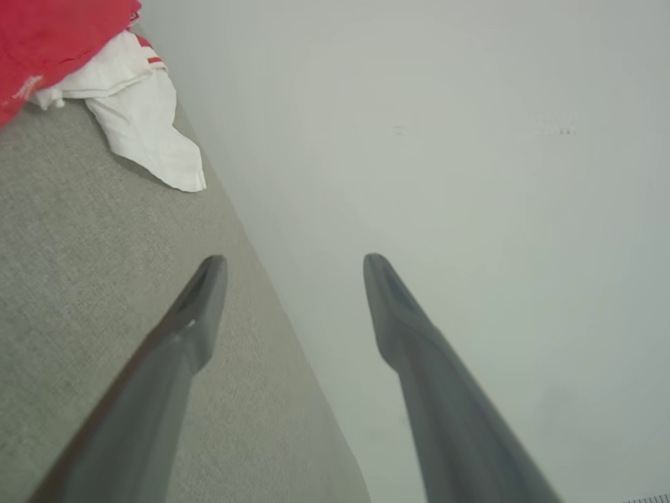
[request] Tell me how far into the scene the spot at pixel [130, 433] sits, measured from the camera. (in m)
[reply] 0.055 m
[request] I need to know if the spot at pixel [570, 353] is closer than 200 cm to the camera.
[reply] yes
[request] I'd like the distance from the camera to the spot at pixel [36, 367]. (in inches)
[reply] 5.5 in
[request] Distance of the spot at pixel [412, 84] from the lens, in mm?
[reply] 567 mm
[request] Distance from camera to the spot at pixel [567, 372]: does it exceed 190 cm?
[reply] no
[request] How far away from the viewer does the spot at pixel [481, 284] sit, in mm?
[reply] 742 mm
